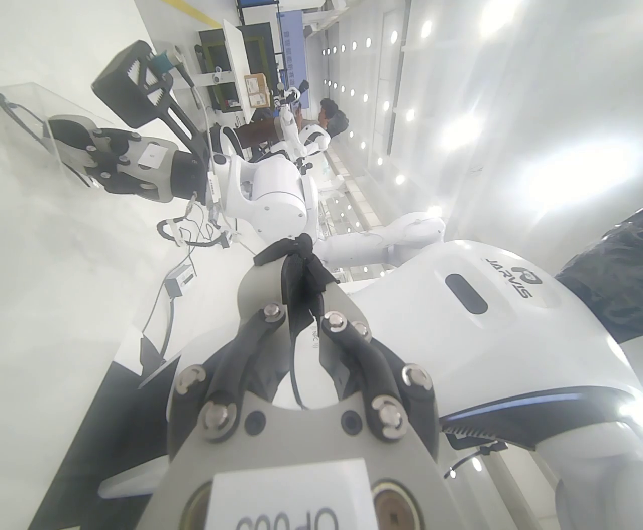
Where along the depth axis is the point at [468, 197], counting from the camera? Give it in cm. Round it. 411 cm, roughly.
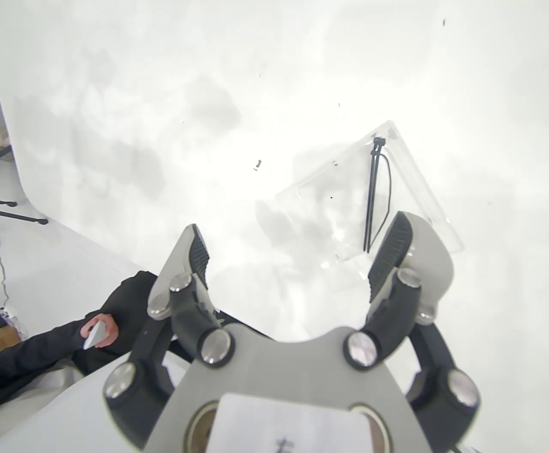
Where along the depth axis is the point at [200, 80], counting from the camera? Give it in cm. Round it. 19 cm, roughly.
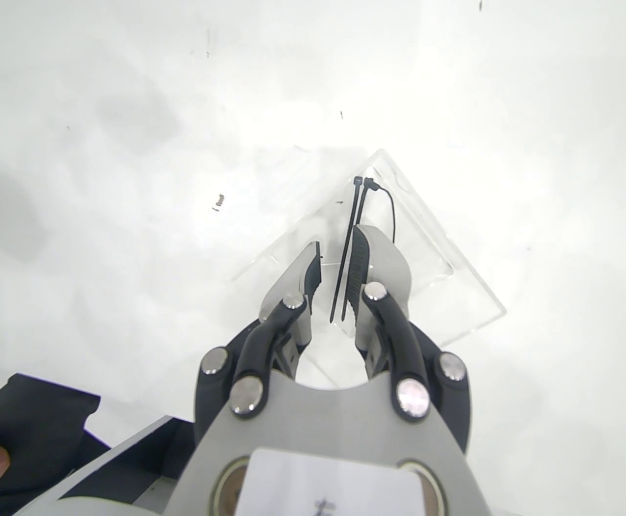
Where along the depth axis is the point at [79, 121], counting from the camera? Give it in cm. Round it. 13 cm, roughly.
